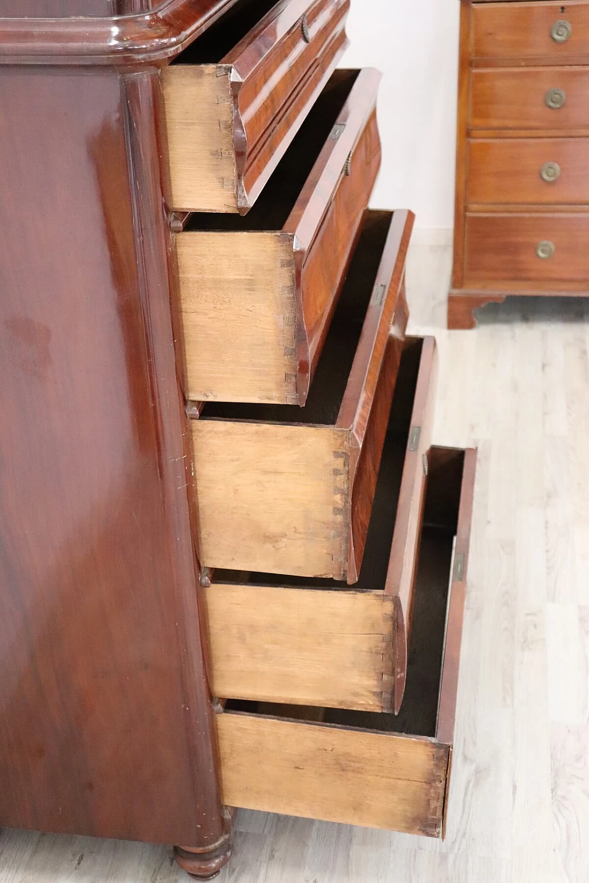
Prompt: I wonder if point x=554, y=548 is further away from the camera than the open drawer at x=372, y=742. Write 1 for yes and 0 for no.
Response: 1

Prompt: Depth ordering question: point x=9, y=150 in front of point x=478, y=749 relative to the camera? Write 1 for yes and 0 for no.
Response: 1

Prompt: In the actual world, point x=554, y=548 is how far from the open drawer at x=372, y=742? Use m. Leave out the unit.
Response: 1.21

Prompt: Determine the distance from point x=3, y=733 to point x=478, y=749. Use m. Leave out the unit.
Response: 1.02

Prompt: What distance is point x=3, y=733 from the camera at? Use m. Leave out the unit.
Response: 2.75

